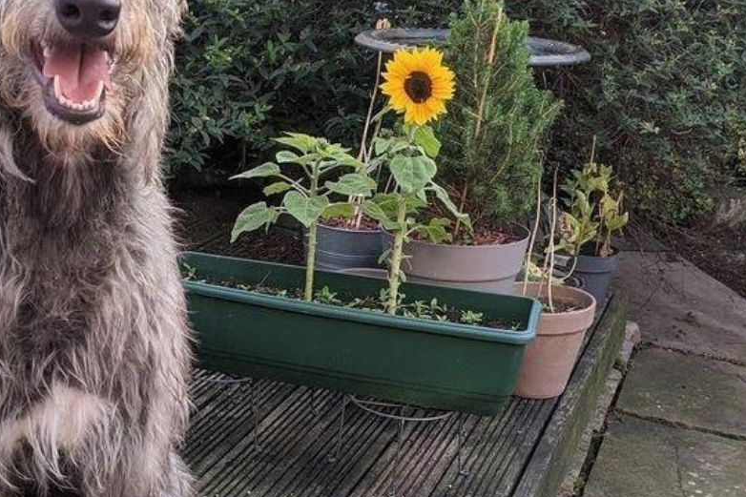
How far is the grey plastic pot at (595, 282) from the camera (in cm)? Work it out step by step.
Edges: (596, 256), (597, 304)
Real size ≈ 21.5 cm
Apparent size = √((597 - 596)² + (304 - 256)²) = 48 px
Focal length ≈ 1040 px
Distance from the camera = focal length · real size / apparent size = 1040 · 21.5 / 48 = 465.8 cm
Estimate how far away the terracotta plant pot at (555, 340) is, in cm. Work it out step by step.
Edges: (545, 281), (545, 399)
Real size ≈ 39.7 cm
Apparent size = 399 - 281 = 118 px
Distance from the camera = focal length · real size / apparent size = 1040 · 39.7 / 118 = 349.9 cm
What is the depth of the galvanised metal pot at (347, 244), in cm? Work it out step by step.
Edges: (316, 244), (386, 248)
Real size ≈ 24.4 cm
Apparent size = √((386 - 316)² + (248 - 244)²) = 70 px
Distance from the camera = focal length · real size / apparent size = 1040 · 24.4 / 70 = 362.5 cm
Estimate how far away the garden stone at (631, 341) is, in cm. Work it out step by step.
Edges: (634, 321), (623, 367)
Real size ≈ 23.0 cm
Apparent size = √((634 - 623)² + (367 - 321)²) = 47 px
Distance from the camera = focal length · real size / apparent size = 1040 · 23.0 / 47 = 508.9 cm
